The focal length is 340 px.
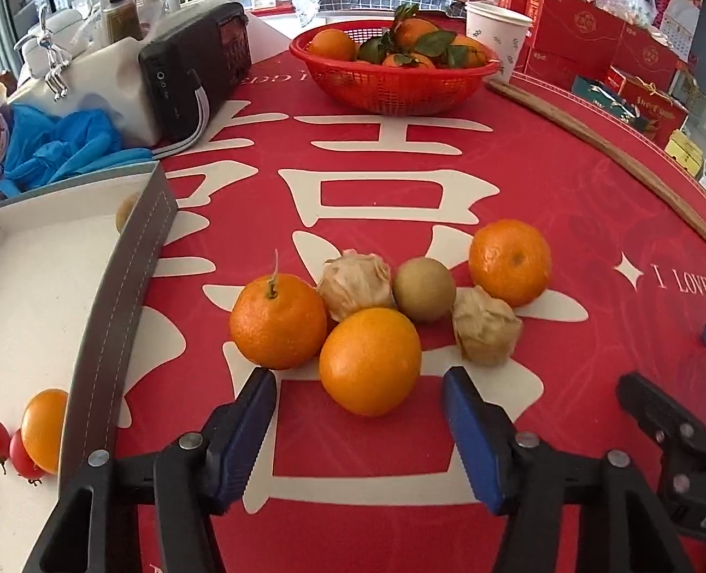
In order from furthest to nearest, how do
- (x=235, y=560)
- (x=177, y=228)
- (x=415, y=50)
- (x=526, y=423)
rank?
1. (x=415, y=50)
2. (x=177, y=228)
3. (x=526, y=423)
4. (x=235, y=560)

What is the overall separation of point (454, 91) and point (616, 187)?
0.15m

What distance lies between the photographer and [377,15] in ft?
3.46

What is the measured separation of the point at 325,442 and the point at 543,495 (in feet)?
0.26

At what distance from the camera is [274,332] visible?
0.11m

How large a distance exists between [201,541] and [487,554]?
0.330 feet

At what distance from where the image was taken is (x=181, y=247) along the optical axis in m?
0.16

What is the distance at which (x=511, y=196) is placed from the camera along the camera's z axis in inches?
7.22

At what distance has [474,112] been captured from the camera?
24.3 centimetres

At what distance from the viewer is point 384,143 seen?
8.27 inches

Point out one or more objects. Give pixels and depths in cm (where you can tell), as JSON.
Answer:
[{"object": "brown kiwi", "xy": [424, 289], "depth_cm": 12.2}, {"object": "white tray", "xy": [11, 310]}, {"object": "paper cup", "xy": [498, 40], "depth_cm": 24.0}, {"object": "black radio", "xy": [197, 75], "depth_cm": 17.7}]

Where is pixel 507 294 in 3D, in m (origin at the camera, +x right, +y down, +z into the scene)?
(0.061, 0.003, 0.123)

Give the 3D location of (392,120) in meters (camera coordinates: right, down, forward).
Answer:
(0.029, -0.124, 0.228)

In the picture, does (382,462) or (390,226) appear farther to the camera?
(390,226)

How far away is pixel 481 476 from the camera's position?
0.233 ft

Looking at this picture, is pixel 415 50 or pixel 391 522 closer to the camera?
pixel 391 522

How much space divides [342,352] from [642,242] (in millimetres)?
222

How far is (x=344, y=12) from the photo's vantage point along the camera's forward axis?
3.398 feet
